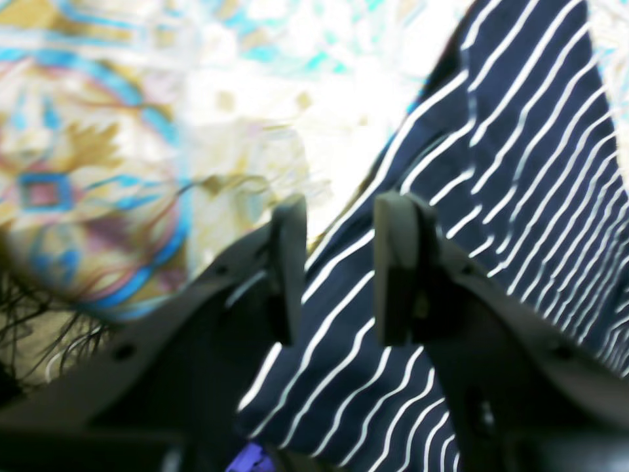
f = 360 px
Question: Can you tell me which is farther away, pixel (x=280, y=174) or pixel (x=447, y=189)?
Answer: Pixel (x=447, y=189).

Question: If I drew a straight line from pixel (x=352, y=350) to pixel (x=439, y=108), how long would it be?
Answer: 5.9 inches.

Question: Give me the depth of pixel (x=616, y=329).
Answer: 16.8 inches.

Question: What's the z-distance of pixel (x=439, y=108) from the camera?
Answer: 7.8 inches.

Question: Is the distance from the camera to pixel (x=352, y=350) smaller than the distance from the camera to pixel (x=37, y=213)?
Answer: No.

